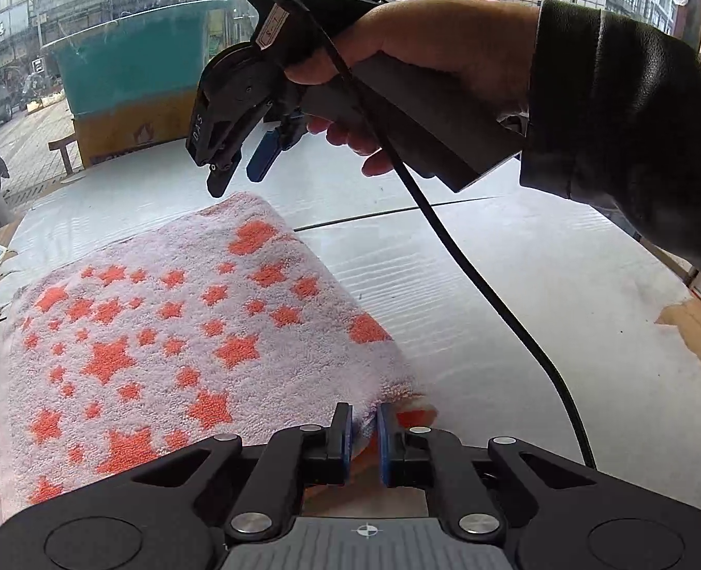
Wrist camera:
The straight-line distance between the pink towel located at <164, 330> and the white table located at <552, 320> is 26.6 centimeters.
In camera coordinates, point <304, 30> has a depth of 15.1 centimeters.
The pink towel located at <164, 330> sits 23.0 centimeters from the camera.
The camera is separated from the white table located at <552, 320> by 25.1 centimeters.
